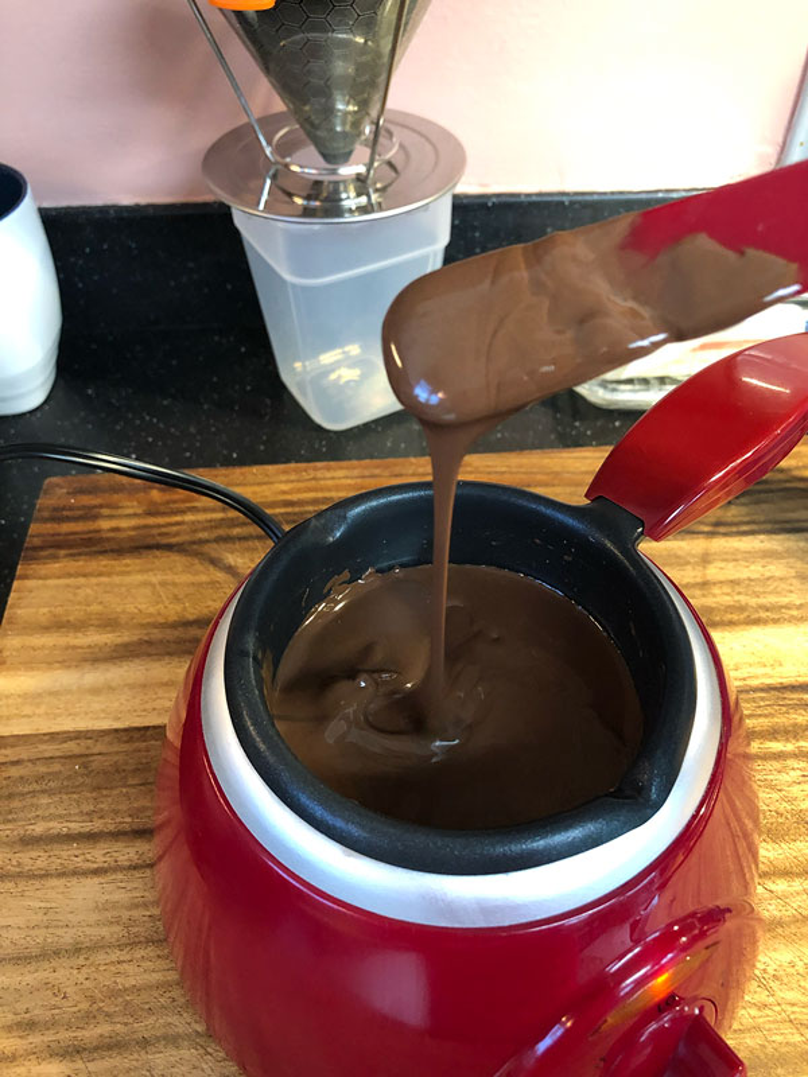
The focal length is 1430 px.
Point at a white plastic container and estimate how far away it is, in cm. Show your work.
Location: (337, 248)
Edges: (329, 428), (391, 111)
Apparent size = sqrt((391 - 329)^2 + (428 - 111)^2) = 323 px
True size: about 13.1 cm
Depth = focal length * true size / apparent size = 1430 * 13.1 / 323 = 58.0 cm
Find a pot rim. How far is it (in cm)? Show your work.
Location: (463, 890)
Edges: (245, 825), (698, 817)
Apparent size = sqrt((698 - 245)^2 + (825 - 817)^2) = 453 px
True size: about 10.6 cm
Depth = focal length * true size / apparent size = 1430 * 10.6 / 453 = 33.5 cm
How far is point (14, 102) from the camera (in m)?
0.580
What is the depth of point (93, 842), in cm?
44.0
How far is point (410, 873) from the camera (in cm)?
33.0
